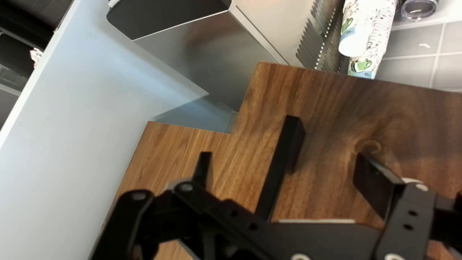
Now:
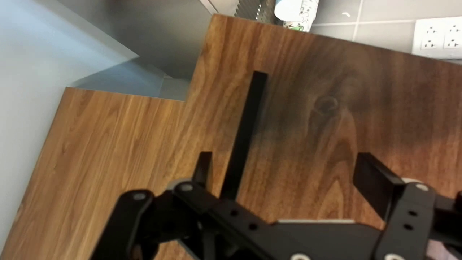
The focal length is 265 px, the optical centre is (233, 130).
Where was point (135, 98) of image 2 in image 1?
[201, 132]
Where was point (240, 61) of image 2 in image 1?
[280, 104]
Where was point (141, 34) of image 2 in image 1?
[211, 75]
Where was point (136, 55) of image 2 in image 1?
[207, 93]
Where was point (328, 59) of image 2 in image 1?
[371, 101]
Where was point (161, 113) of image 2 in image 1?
[223, 147]
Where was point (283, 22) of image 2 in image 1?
[350, 58]
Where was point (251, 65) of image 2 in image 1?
[291, 108]
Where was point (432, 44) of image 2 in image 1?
out of view
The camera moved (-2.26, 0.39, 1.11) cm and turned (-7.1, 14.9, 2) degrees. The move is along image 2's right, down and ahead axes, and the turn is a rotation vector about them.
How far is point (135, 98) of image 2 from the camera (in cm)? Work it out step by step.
Match in image 1: (201, 132)
Lens distortion: small
With the camera's turn undone = (201, 132) rotated by (7.1, -14.9, -2) degrees = (126, 100)
Shift in x = 126 − 135 = -9 px, too small to triangulate
Depth by eye ≈ 59.7 cm
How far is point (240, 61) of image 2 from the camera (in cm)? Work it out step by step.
Match in image 1: (280, 104)
Lens distortion: small
With the camera's turn undone = (280, 104) rotated by (7.1, -14.9, -2) degrees = (209, 70)
Shift in x = 209 − 240 = -31 px
Pixels from centre = 209 − 233 = -24 px
Depth = (focal length × move right − pixels from centre × move ahead) / shift = (265 × (-2.26) − (-24) × 1.11) / (-31) = (-598.9 − (-26.64)) / (-31) = -572.26 / (-31) = 18.5 cm
